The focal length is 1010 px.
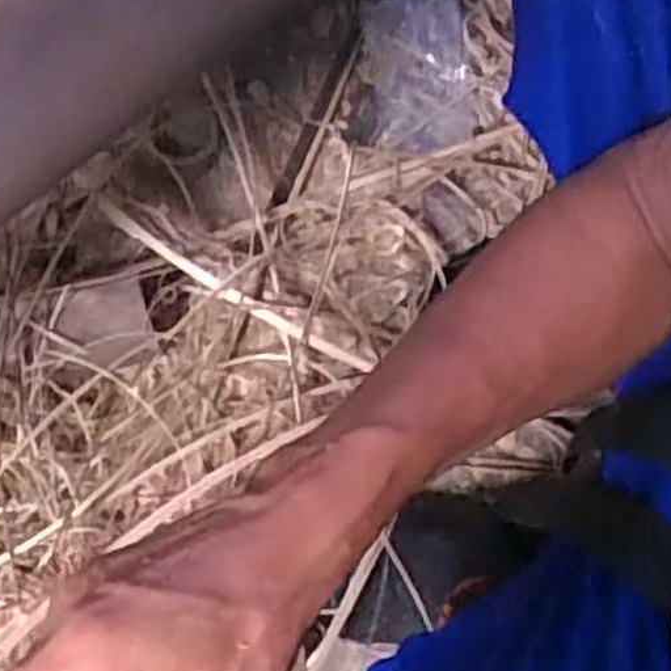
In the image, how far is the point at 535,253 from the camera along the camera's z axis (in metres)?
0.417

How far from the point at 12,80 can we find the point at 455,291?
0.219 metres

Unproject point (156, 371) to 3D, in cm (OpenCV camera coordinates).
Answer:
(-14.1, 2.8, 78.9)

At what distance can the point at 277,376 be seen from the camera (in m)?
0.795

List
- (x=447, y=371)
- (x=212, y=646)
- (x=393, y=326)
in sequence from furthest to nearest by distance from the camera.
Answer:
(x=393, y=326), (x=447, y=371), (x=212, y=646)

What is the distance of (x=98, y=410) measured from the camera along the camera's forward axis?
0.768m

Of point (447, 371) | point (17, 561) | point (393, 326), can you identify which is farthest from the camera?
point (393, 326)

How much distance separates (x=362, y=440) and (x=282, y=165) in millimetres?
522

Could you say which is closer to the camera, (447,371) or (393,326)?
(447,371)

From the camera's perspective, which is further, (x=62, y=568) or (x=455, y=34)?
(x=455, y=34)

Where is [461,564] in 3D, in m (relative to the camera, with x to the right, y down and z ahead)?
(0.084, 0.153, 0.684)

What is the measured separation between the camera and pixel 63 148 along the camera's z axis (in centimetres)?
46.5

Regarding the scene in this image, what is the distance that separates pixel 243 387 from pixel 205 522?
42.0cm

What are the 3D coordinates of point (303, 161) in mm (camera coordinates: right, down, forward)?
(-27, -144, 834)

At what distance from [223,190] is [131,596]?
1.773ft

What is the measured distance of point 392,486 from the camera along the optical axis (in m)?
0.373

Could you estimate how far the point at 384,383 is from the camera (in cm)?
39.3

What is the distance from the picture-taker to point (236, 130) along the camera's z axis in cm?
82.8

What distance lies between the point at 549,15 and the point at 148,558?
312mm

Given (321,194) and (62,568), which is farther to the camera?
(321,194)

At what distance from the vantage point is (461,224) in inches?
32.57

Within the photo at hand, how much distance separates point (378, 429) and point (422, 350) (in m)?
0.043

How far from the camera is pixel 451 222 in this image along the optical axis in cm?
82.7
